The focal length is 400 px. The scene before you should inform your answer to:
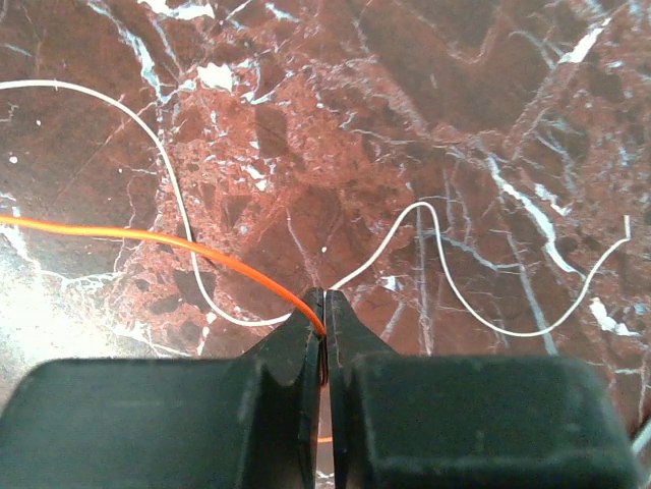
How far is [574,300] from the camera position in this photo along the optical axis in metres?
0.308

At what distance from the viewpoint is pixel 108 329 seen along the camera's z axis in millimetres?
236

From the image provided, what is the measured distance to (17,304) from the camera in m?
0.225

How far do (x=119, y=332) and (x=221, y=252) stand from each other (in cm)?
7.7

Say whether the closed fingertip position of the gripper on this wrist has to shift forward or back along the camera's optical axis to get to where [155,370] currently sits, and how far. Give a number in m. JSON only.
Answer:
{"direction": "back", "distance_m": 0.113}

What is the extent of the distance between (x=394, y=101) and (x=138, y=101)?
0.159 m

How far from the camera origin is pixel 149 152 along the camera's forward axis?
0.235 metres

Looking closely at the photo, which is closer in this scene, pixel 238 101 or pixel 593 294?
pixel 238 101

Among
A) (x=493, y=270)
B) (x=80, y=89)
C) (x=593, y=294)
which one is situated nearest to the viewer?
(x=80, y=89)

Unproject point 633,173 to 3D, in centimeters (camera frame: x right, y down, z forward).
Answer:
(24.2, -5.9, 31.3)

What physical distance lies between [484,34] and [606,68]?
0.106 metres

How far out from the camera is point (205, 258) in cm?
24.6

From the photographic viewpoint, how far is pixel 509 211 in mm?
291

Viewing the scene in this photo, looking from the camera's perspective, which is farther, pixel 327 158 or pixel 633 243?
pixel 633 243

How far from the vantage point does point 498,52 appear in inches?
11.06

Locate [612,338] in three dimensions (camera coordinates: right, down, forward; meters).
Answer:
(0.230, 0.074, 0.319)

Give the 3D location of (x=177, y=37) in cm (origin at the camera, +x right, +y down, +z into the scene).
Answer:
(-8.9, -12.5, 23.5)

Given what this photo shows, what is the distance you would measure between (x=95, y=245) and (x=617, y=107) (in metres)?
0.384

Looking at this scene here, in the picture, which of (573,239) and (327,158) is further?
(573,239)

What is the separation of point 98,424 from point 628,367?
0.404 metres

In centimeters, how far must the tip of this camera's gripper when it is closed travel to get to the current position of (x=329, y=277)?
11.6

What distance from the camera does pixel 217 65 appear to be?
240 mm

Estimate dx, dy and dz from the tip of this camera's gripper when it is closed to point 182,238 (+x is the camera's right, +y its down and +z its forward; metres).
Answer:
(-0.082, -0.023, 0.091)

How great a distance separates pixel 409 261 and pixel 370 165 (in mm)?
70

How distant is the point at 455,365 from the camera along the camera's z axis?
0.034 meters

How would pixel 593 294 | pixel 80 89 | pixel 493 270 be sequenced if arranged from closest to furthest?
1. pixel 80 89
2. pixel 493 270
3. pixel 593 294

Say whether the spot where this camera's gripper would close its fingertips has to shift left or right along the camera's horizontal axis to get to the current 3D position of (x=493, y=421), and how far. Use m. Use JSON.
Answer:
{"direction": "right", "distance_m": 0.018}
